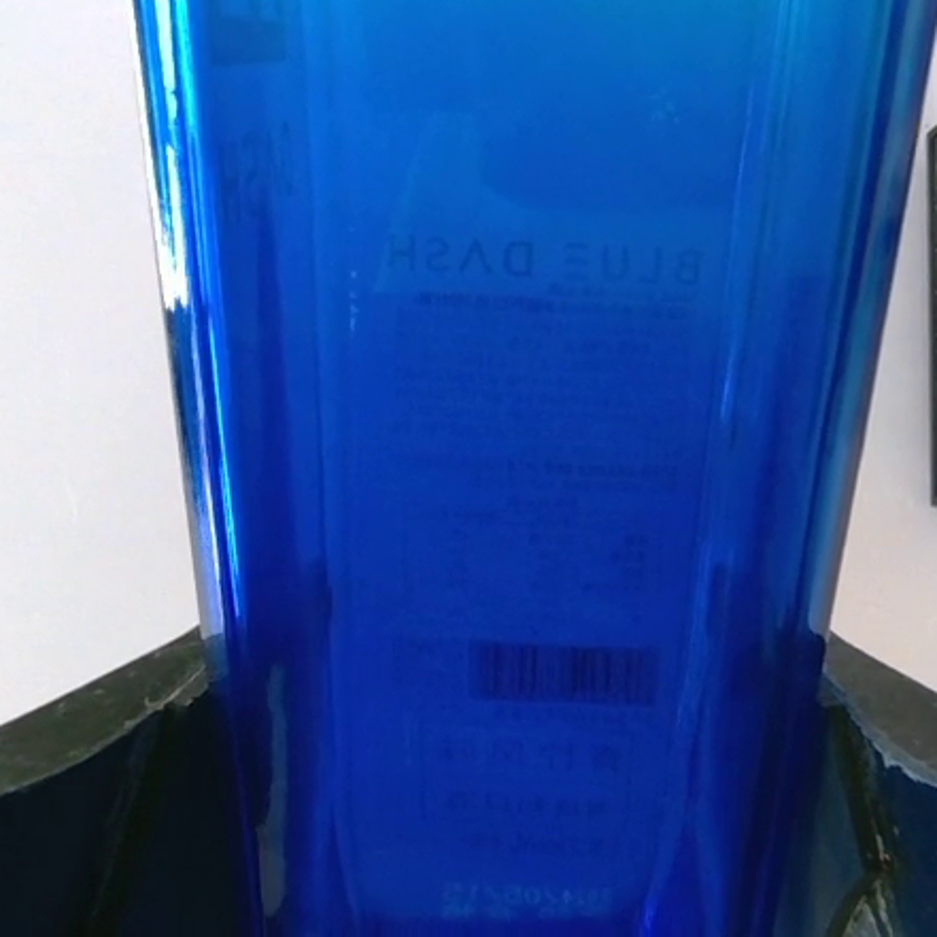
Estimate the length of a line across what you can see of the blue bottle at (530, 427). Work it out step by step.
Real size ≈ 6.3 cm
Opposite edges: (181, 427), (861, 427)
Size in the image = 861 − 181 = 680 px
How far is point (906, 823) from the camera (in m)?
0.07
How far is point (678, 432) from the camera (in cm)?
8.2
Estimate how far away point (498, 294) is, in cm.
7.6
